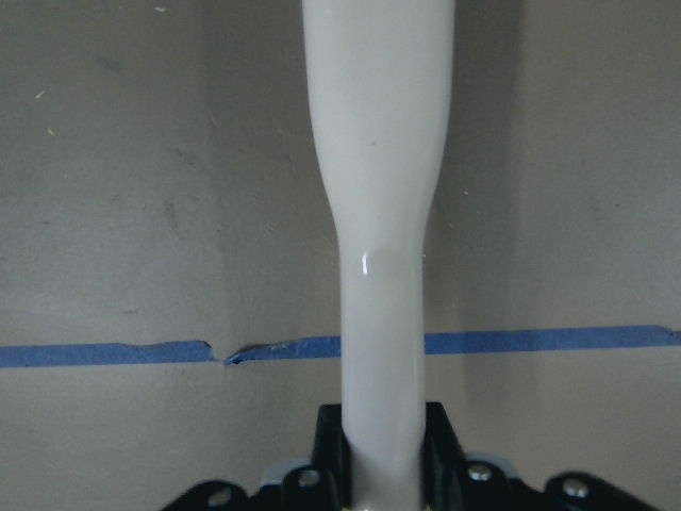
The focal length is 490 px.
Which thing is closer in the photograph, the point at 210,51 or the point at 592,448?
the point at 210,51

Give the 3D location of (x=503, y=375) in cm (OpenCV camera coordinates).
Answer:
(6.9, 5.0, 21.0)

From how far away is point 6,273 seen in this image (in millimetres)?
199

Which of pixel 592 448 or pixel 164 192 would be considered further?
pixel 592 448

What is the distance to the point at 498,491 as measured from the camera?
107 mm

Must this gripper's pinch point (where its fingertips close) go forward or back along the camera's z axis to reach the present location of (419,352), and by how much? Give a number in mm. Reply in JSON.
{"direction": "back", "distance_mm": 26}

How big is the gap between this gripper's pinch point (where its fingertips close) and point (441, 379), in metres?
0.059

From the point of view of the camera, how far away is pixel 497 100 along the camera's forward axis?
0.178 meters

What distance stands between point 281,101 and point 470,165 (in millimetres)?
74

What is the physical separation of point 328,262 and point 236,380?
0.218 ft

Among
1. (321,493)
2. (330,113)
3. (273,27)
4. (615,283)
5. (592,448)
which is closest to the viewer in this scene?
(321,493)

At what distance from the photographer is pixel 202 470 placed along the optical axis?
0.226m

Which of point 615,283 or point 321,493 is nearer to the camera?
point 321,493

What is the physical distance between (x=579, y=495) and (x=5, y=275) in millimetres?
213

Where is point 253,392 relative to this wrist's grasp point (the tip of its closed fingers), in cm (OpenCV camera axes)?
(-5.0, 0.1, 5.3)

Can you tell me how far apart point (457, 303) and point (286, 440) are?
0.319 ft

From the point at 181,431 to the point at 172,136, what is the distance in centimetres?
12.8

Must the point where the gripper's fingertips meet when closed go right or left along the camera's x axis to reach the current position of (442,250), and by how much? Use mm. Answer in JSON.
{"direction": "right", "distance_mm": 27}

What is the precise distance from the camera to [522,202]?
18.8cm

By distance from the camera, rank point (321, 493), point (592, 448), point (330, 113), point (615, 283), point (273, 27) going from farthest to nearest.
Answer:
point (592, 448) > point (615, 283) > point (273, 27) > point (330, 113) > point (321, 493)

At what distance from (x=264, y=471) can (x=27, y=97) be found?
0.593 ft

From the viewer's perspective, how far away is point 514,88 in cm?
17.6

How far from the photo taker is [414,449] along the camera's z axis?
13.3 centimetres

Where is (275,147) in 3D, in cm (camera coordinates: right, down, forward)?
(-2.5, -4.1, 18.4)

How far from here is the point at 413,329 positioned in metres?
0.132

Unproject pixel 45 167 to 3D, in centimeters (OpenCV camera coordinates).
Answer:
(-11.2, -3.4, 18.7)

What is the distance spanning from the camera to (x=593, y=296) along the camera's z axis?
0.200 m
